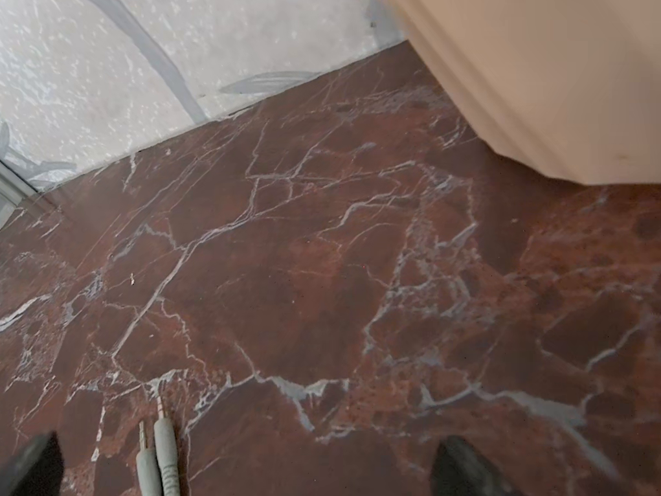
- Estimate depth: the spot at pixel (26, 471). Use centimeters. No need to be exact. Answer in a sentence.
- The spot at pixel (26, 471) appears at a camera distance of 7 cm.
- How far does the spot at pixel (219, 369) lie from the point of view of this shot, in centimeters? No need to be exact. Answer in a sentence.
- In this image, the depth of the spot at pixel (219, 369) is roughly 21 cm.
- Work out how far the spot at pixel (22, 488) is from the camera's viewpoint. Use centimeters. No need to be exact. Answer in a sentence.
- From where the picture was taken, the spot at pixel (22, 488) is about 7 cm away.
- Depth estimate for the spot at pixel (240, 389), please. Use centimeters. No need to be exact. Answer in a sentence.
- From where the picture was taken, the spot at pixel (240, 389) is about 20 cm away.
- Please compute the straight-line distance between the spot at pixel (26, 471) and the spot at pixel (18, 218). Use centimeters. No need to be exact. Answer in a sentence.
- The spot at pixel (26, 471) and the spot at pixel (18, 218) are 58 cm apart.
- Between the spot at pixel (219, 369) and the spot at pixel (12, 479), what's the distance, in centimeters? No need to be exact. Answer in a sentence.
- The spot at pixel (12, 479) lies at a distance from the spot at pixel (219, 369) of about 14 cm.
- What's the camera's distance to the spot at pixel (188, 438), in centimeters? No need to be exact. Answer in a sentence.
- The spot at pixel (188, 438) sits 20 cm from the camera.
